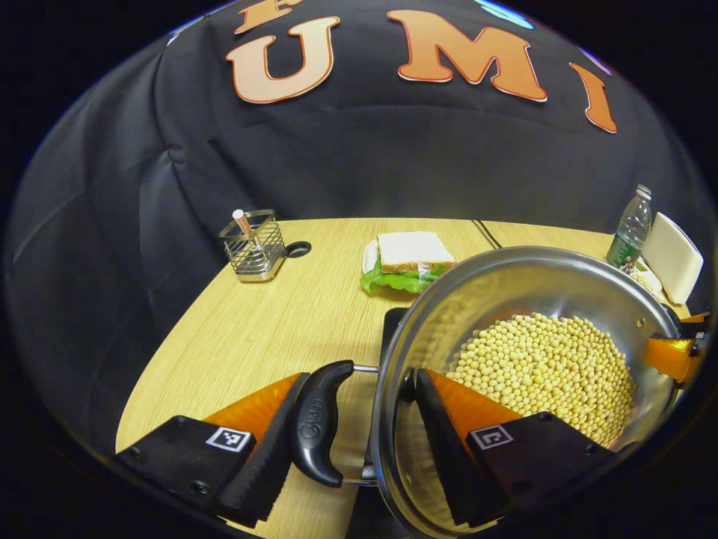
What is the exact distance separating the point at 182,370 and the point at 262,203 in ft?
1.843

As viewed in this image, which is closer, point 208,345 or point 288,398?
point 288,398

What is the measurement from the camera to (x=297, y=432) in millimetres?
79

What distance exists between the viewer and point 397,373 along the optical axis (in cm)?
11.2

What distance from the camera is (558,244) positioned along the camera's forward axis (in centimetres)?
40.4

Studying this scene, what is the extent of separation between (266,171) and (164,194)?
12.01 inches

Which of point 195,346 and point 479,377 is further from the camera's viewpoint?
point 195,346

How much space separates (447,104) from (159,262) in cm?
82.1

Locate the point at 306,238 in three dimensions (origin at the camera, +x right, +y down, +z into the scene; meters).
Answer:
(-0.110, -0.074, 0.488)

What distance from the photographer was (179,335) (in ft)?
0.878

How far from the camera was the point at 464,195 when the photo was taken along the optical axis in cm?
53.2

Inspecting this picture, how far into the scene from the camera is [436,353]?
166 mm

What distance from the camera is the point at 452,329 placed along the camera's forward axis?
6.98 inches

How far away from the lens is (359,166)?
52.4 centimetres

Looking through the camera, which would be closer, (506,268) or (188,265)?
(506,268)

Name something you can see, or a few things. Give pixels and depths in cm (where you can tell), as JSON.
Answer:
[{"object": "wooden table", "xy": [267, 329], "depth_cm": 28.2}, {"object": "dark flat cooktop", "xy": [393, 323]}, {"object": "sandwich", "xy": [410, 258], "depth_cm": 32.6}, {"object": "wire mesh holder", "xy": [253, 247]}]

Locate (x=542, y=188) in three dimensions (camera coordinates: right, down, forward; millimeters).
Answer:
(490, -248, 463)

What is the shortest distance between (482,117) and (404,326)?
0.554 m
